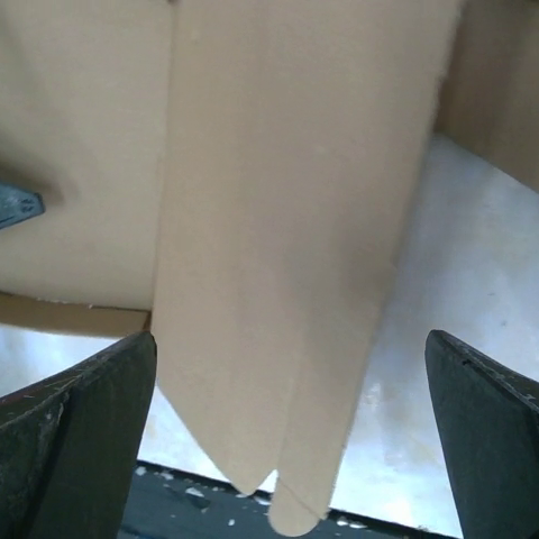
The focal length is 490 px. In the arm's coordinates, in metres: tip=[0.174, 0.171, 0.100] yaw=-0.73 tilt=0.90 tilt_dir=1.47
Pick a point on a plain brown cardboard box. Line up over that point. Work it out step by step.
Plain brown cardboard box: at (34, 78)
Going straight down, the gripper lands at: (410, 289)
Gap right in the picture ≈ -0.197 m
Gap up in the picture ≈ 0.104 m
Picture right, in the arm's axes = (cos(yaw), sin(yaw)) = (cos(-0.73), sin(-0.73)) = (0.745, -0.667)
Picture up, in the arm's axes = (-sin(yaw), cos(yaw)) = (0.667, 0.745)
Move = gap right · picture right + gap up · picture up = -0.197 · (0.745, -0.667) + 0.104 · (0.667, 0.745) = (-0.077, 0.209) m
New position = tip + move = (0.174, 0.171) + (-0.077, 0.209) = (0.097, 0.380) m
Length of the move = √((-0.077)² + 0.209²) = 0.223 m
Lined up already (within 0.02 m)? 0.223 ≥ 0.02, so no
